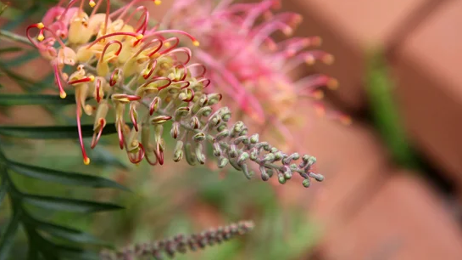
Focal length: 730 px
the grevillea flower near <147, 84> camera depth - 26 centimetres
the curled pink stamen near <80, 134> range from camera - 27 centimetres
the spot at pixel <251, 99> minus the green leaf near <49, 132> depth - 8 centimetres
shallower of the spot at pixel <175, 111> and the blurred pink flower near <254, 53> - the spot at pixel <175, 111>
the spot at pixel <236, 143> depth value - 25 centimetres
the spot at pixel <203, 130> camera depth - 26 centimetres
